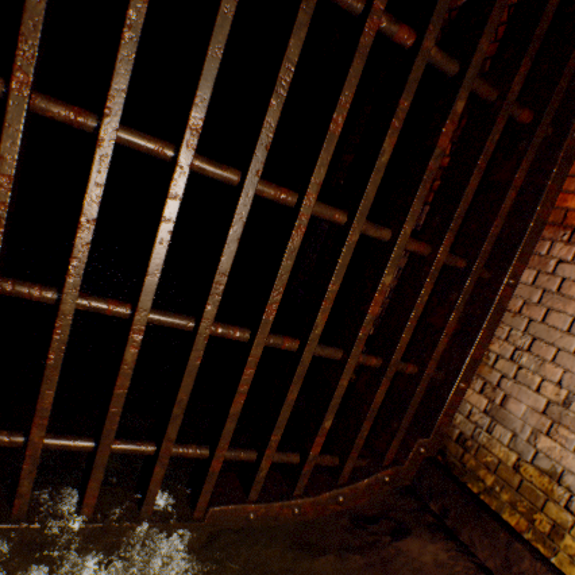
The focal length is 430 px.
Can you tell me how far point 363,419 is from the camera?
265 cm

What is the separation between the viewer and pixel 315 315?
2.30m

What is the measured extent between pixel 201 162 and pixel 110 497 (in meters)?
1.83

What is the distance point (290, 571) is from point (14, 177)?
7.48ft

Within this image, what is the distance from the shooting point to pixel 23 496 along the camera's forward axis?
1.90m

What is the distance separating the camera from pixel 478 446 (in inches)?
106

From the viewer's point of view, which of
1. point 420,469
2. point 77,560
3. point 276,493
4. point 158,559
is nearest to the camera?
point 77,560

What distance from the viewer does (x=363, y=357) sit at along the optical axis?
2.58 m

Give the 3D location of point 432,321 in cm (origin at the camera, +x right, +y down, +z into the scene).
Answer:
(92, 23, 278)

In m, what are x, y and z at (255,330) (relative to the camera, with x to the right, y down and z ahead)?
(-0.17, 0.23, 2.18)

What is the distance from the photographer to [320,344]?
2.45m

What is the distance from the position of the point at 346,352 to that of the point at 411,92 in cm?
135

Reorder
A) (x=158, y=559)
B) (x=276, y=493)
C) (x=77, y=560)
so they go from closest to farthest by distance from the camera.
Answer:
(x=77, y=560) → (x=158, y=559) → (x=276, y=493)

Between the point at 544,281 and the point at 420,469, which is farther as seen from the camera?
the point at 420,469

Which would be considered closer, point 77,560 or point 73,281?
point 73,281

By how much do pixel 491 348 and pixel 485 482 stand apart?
821 mm

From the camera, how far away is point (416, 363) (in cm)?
280

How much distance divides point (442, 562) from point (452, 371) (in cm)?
112

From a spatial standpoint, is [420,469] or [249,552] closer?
[249,552]

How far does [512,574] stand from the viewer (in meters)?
2.21

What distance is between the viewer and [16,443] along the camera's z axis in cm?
189

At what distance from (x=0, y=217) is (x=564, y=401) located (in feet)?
9.17

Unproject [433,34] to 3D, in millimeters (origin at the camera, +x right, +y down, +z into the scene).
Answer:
(658, -1135, 2095)
